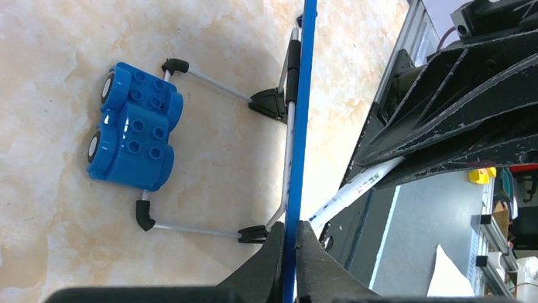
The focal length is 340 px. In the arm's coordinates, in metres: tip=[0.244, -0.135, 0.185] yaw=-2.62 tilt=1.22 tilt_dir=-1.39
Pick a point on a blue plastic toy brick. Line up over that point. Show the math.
Blue plastic toy brick: at (130, 150)
Where the gripper would land: (150, 242)
Error right in the picture ≈ -0.035 m
Error up in the picture ≈ 0.061 m
Picture right, in the arm's axes = (cos(yaw), sin(yaw)) = (cos(-2.62), sin(-2.62)) = (-0.867, -0.498)
Picture up, in the arm's axes = (-sin(yaw), cos(yaw)) = (0.498, -0.867)
Move = error right * picture right + error up * picture up = -0.035 * (-0.867, -0.498) + 0.061 * (0.498, -0.867) = (0.061, -0.035) m
Goal = tip + move = (0.244, -0.135) + (0.061, -0.035) = (0.305, -0.170) m
Length of the move = sqrt(0.061^2 + (-0.035)^2) = 0.070 m
Lined up to begin with (within 0.02 m)? 0.070 >= 0.02, so no
